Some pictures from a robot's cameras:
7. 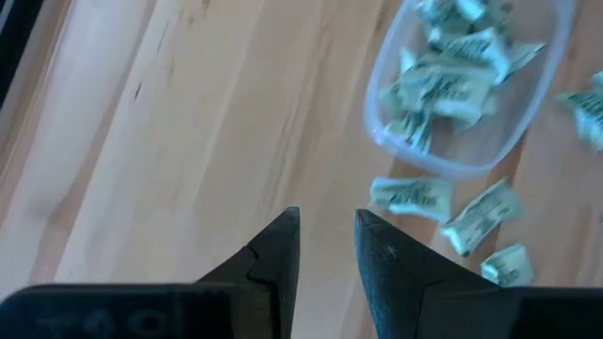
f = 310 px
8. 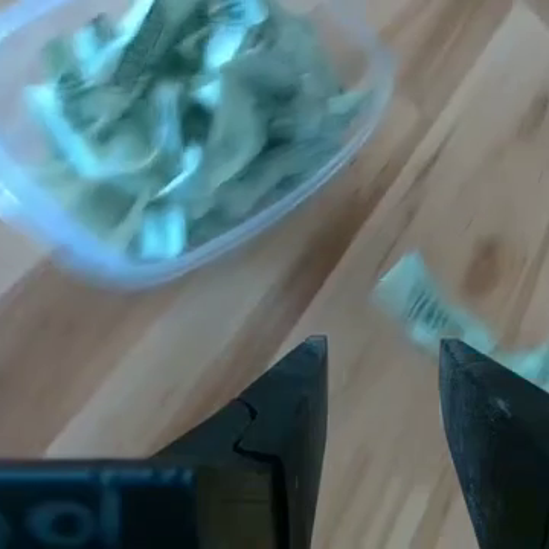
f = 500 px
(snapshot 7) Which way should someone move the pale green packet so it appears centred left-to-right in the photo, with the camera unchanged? left
